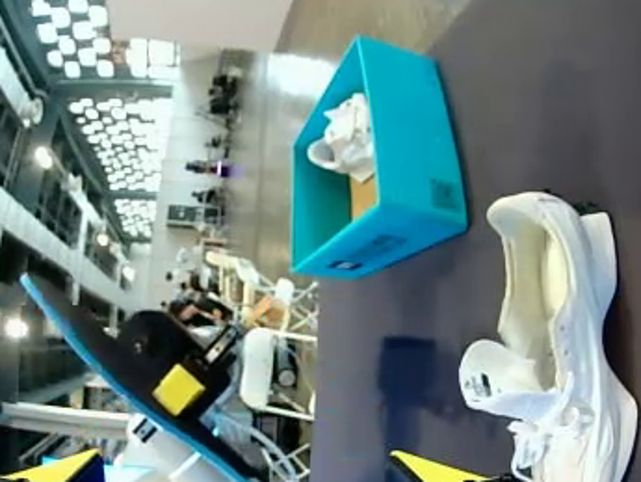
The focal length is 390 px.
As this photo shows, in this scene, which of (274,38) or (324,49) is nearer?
(324,49)

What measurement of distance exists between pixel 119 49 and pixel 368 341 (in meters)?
7.351

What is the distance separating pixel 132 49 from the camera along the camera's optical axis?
596.5 cm

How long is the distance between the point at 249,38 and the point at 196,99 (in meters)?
2.302

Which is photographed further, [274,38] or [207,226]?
[207,226]

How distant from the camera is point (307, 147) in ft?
2.791

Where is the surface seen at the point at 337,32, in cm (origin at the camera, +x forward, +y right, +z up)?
(328.5, 23.4, 194.3)

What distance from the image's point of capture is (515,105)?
1.405 ft

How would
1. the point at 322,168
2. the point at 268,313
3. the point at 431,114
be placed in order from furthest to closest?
the point at 268,313 > the point at 322,168 > the point at 431,114

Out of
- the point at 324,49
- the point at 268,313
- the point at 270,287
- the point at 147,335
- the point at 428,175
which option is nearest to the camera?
the point at 147,335

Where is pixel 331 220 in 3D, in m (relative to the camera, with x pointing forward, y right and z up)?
(0.844, 0.025, 0.044)

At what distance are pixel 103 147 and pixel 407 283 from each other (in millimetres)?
8348

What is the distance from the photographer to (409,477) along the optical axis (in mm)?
92

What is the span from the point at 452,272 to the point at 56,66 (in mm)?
8217

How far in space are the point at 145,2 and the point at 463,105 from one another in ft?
19.235

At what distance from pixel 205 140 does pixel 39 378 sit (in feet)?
19.808

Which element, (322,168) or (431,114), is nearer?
(431,114)

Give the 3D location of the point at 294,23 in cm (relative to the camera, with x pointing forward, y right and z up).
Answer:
(477.9, -21.1, 300.0)

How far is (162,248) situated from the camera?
7385 mm

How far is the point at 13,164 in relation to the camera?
5425 millimetres

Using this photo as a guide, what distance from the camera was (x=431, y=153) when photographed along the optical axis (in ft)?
1.691

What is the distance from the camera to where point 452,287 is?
20.65 inches

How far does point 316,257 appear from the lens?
2.190ft
